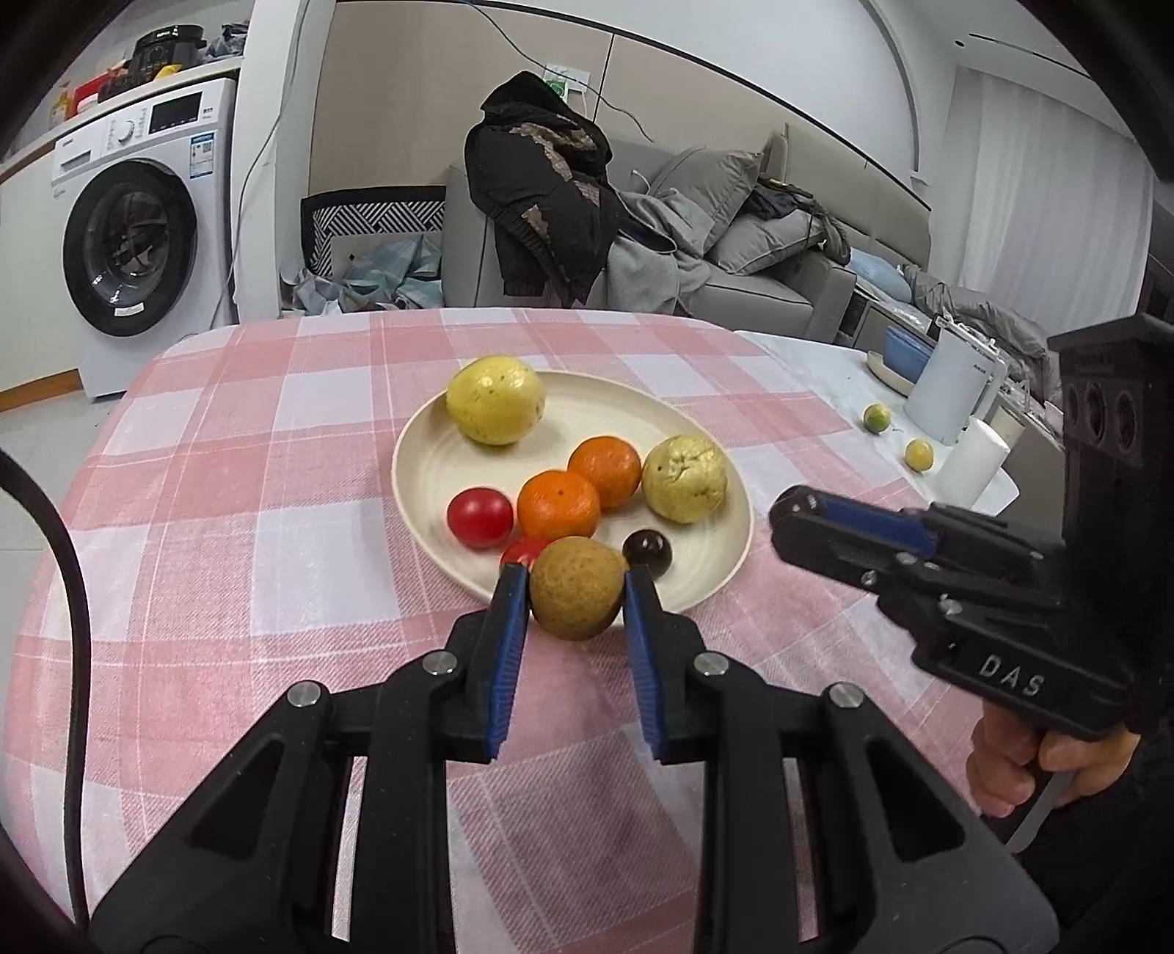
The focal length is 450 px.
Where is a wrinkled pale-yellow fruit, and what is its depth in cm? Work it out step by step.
Position in the image: (684, 479)
Endpoints: (684, 434), (684, 525)
Size in the image = 525 - 434 = 91 px
Physical size ≈ 4.7 cm
Depth = focal length · physical size / size in the image = 450 · 4.7 / 91 = 23.2 cm
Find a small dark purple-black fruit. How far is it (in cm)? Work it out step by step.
Position in the image: (648, 551)
Endpoints: (627, 537), (669, 565)
Size in the image = √((669 - 627)² + (565 - 537)²) = 50 px
Physical size ≈ 2.5 cm
Depth = focal length · physical size / size in the image = 450 · 2.5 / 50 = 22.5 cm
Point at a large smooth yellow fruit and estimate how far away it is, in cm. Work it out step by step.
Position in the image: (497, 401)
Endpoints: (458, 427), (536, 372)
Size in the image = √((536 - 458)² + (427 - 372)²) = 95 px
Physical size ≈ 5.3 cm
Depth = focal length · physical size / size in the image = 450 · 5.3 / 95 = 25.1 cm
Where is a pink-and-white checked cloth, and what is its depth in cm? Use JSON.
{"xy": [221, 514], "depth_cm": 18.6}
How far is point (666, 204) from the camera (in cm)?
117.2
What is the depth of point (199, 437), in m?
0.223
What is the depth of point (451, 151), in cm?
124.7
